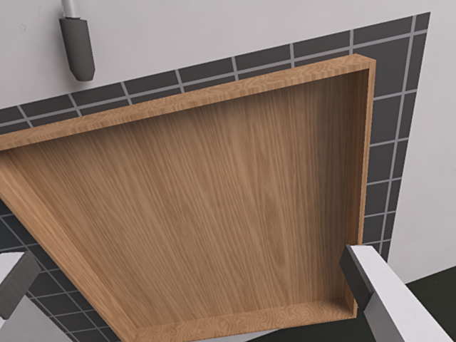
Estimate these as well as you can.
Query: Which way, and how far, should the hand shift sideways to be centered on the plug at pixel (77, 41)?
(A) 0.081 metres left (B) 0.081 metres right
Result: A
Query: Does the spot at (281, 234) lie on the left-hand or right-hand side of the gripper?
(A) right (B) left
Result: A
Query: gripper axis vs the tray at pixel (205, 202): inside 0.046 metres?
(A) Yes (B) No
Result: B
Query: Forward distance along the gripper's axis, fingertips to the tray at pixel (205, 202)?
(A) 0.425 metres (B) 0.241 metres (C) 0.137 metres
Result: C
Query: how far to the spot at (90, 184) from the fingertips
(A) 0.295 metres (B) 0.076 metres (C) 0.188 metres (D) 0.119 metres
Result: C
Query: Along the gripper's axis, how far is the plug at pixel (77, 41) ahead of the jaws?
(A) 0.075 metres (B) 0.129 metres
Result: B
